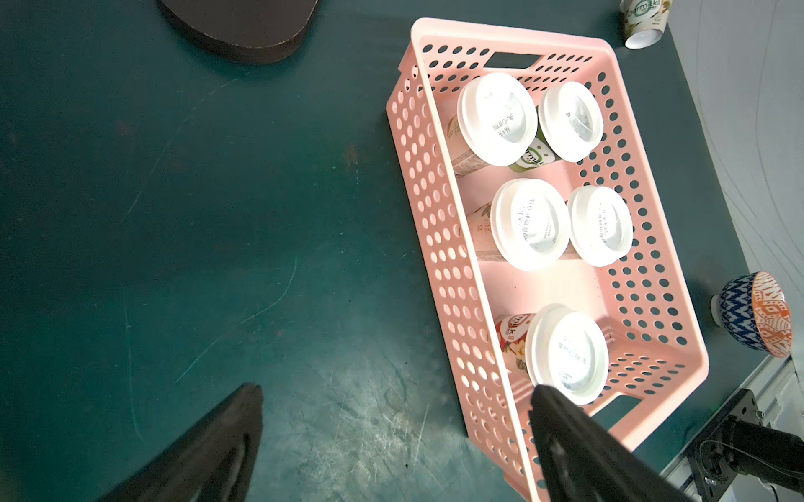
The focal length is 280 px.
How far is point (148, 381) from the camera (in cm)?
17.9
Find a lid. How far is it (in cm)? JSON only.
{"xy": [498, 119], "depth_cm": 23.1}
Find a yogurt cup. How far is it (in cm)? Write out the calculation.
Position in the image: (554, 347)
Opposite edges: (535, 385), (569, 308)
Apparent span = √((569 - 535)² + (385 - 308)²) = 84 px
True span ≈ 6.1 cm
Distance = focal length · true span / apparent span = 280 · 6.1 / 84 = 20.3 cm
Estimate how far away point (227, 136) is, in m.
0.218
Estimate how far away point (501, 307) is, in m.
0.291
